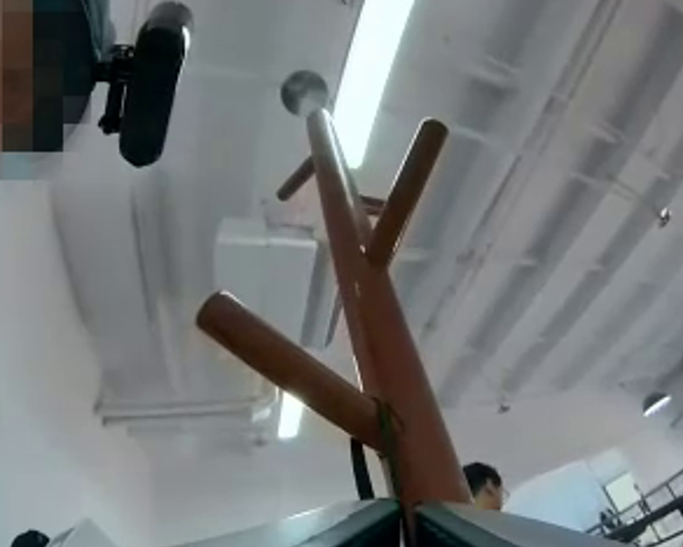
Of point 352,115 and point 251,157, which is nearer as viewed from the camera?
point 352,115

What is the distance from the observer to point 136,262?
6.667 ft

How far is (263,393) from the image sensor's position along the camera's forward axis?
8.681ft

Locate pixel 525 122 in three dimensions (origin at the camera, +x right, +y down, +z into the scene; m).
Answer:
(1.154, -1.031, 2.060)

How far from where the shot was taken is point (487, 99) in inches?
80.59

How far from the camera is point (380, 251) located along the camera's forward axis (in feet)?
0.608

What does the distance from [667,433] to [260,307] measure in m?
7.191

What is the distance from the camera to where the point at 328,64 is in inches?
68.60

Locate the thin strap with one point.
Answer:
(359, 468)

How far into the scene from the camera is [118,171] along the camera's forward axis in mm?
1712

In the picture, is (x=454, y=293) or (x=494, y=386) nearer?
(x=454, y=293)

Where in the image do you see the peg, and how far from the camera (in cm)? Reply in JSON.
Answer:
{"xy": [288, 363], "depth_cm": 12.9}

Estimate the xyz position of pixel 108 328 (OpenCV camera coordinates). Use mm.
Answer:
(-1576, 324, 2238)

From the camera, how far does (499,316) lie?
11.818ft

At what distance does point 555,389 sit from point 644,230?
2.919m

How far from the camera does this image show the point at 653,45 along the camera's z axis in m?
1.889

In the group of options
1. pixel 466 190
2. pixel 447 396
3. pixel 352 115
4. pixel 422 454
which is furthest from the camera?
pixel 447 396

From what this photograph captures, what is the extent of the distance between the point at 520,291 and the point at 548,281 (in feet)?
1.026

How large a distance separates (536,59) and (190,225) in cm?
234.9
